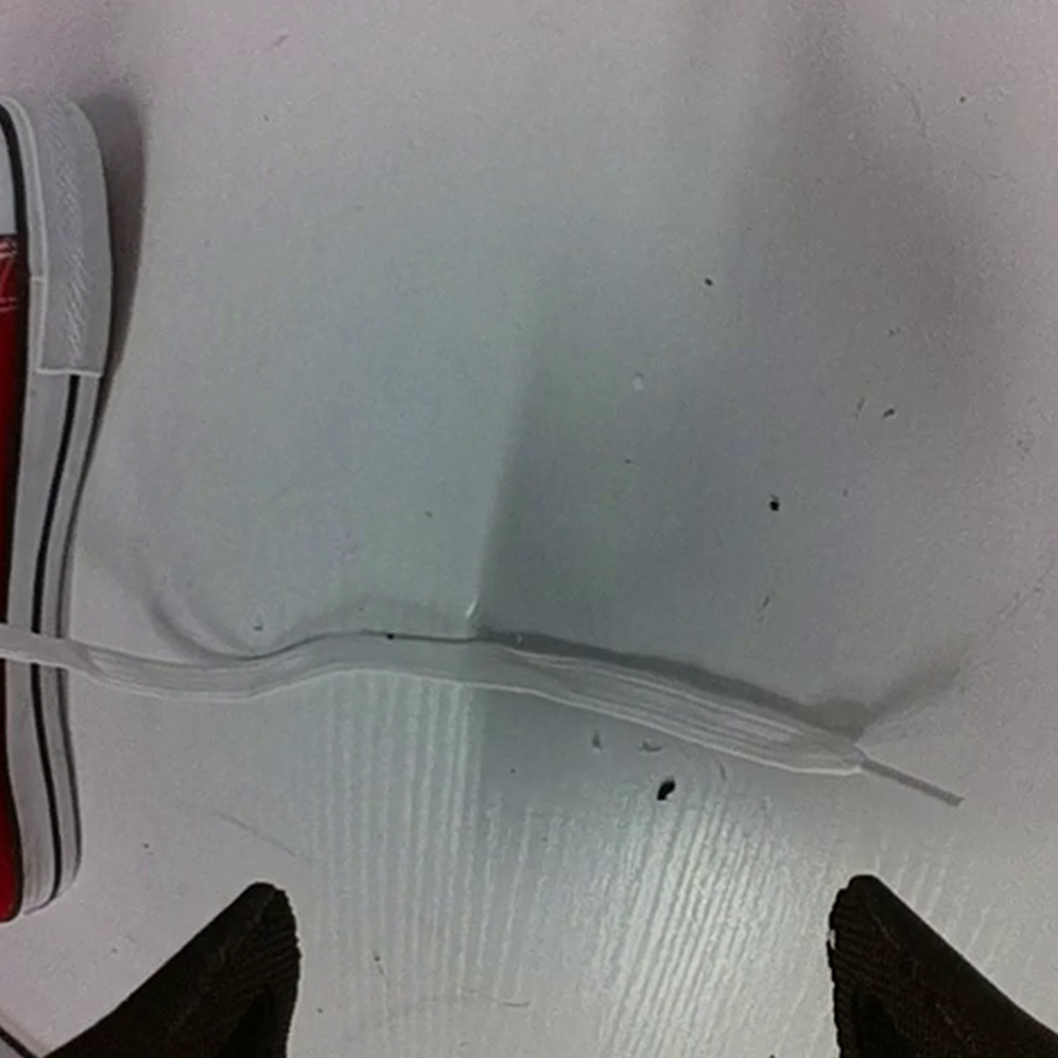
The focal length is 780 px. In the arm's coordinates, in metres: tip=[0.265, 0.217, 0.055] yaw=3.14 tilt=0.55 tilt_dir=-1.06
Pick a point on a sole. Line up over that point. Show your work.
Sole: at (50, 134)
Spot straight below the gripper: (658, 793)
Error right in the picture ≈ -0.144 m
Error up in the picture ≈ 0.155 m
Picture right, in the arm's axes = (cos(yaw), sin(yaw)) = (cos(3.14), sin(3.14)) = (-1.000, 0.002)
Picture up, in the arm's axes = (-sin(yaw), cos(yaw)) = (-0.002, -1.000)
Move = error right · picture right + error up · picture up = -0.144 · (-1.000, 0.002) + 0.155 · (-0.002, -1.000) = (0.144, -0.155) m
Goal = tip + move = (0.265, 0.217) + (0.144, -0.155) = (0.409, 0.062) m
Length of the move = √(0.144² + (-0.155)²) = 0.212 m
Already lined up (within 0.02 m)? 0.212 ≥ 0.02, so no
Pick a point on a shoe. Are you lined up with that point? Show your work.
Shoe: at (5, 331)
Spot straight below the gripper: (658, 793)
Error right in the picture ≈ -0.148 m
Error up in the picture ≈ 0.102 m
Picture right, in the arm's axes = (cos(yaw), sin(yaw)) = (cos(3.14), sin(3.14)) = (-1.000, 0.002)
Picture up, in the arm's axes = (-sin(yaw), cos(yaw)) = (-0.002, -1.000)
Move = error right · picture right + error up · picture up = -0.148 · (-1.000, 0.002) + 0.102 · (-0.002, -1.000) = (0.148, -0.102) m
Goal = tip + move = (0.265, 0.217) + (0.148, -0.102) = (0.413, 0.115) m
Length of the move = √(0.148² + (-0.102)²) = 0.180 m
Lined up (within 0.02 m)? 0.180 ≥ 0.02, so no
